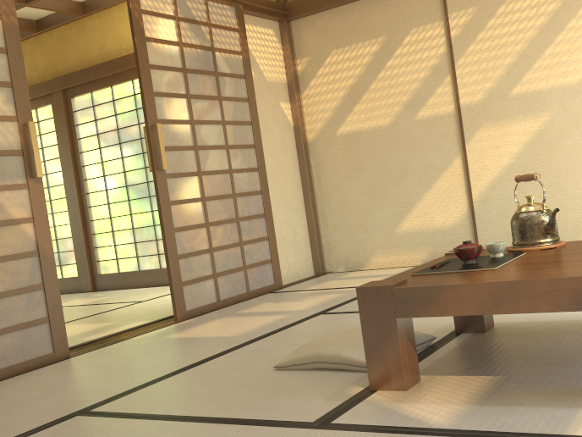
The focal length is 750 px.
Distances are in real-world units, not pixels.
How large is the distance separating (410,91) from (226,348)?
3.26m

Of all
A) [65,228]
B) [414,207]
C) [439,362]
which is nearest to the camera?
[439,362]

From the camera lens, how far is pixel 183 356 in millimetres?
3583

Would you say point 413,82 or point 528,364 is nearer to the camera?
point 528,364

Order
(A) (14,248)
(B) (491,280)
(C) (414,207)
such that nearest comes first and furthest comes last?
1. (B) (491,280)
2. (A) (14,248)
3. (C) (414,207)

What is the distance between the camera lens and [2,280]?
3726 mm

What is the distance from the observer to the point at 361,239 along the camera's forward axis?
21.3ft

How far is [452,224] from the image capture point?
19.9ft

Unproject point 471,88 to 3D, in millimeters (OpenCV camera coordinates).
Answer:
(1376, -991, 5865)

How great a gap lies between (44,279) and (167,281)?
367 centimetres

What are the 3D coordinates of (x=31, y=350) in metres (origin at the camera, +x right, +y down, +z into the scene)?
(-1.35, 0.69, 3.83)

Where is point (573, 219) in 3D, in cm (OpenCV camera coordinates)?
(204, 1, 558)

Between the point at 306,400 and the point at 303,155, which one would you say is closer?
the point at 306,400

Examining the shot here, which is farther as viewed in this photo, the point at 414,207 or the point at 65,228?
the point at 65,228

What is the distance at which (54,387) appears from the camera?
3.25 metres

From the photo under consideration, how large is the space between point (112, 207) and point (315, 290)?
3.33 m

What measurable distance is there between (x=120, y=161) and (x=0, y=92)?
13.0ft

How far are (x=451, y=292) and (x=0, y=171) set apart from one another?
2504 millimetres

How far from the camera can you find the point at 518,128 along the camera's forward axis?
5.72 metres

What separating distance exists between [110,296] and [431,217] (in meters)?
3.17

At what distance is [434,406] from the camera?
2243 millimetres

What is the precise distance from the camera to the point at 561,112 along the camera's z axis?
18.2 ft

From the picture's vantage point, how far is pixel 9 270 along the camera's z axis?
12.4 feet
